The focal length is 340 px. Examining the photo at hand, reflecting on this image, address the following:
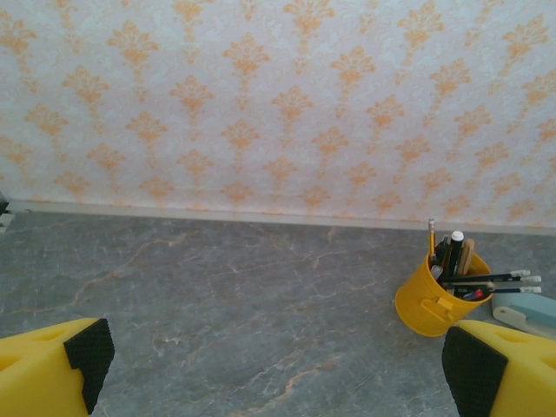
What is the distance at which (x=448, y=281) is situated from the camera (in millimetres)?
478

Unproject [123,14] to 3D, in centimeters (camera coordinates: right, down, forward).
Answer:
(-17.8, -23.2, 40.3)

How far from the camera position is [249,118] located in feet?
1.683

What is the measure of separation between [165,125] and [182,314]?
282 mm

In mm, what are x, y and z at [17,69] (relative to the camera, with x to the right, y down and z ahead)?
(-337, -184, 446)

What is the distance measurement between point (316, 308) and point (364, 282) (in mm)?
99

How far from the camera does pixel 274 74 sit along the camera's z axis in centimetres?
46.4

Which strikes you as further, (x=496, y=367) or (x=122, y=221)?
(x=122, y=221)

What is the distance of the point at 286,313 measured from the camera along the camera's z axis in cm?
51.5

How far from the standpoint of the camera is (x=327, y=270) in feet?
1.886

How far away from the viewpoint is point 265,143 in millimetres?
548

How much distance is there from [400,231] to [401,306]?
6.88 inches

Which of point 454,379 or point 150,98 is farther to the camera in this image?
point 150,98

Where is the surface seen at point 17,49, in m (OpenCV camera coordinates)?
(-0.322, -0.202, 0.426)

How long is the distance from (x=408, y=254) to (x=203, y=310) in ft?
1.228

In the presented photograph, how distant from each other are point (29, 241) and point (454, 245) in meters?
0.650

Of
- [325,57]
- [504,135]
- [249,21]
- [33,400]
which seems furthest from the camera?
[504,135]

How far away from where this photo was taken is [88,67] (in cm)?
44.6

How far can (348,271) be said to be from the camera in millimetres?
579

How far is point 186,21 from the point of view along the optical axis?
0.411 metres

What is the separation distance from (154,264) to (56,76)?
29.9 centimetres

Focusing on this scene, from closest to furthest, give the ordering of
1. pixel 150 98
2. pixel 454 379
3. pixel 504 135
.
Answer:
pixel 454 379
pixel 150 98
pixel 504 135

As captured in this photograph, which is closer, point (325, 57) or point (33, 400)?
point (33, 400)
